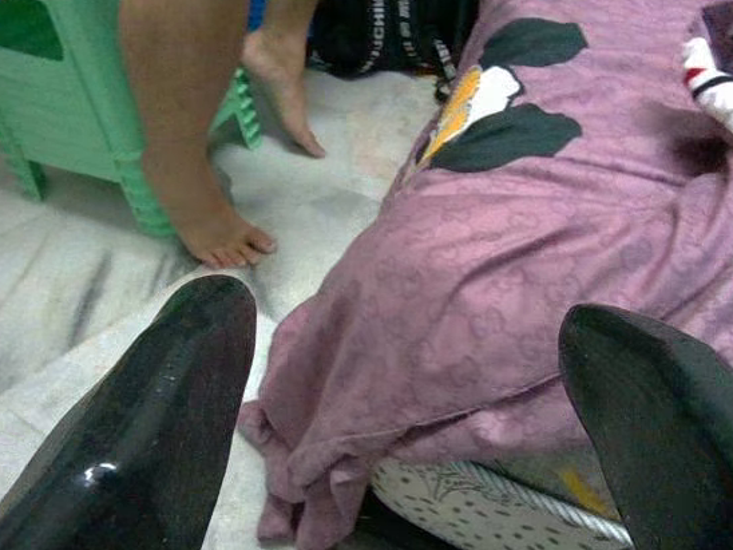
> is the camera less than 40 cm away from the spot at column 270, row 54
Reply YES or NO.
NO
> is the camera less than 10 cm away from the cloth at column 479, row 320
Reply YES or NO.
NO
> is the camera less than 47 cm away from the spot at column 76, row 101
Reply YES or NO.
NO
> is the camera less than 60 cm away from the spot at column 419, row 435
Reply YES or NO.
YES
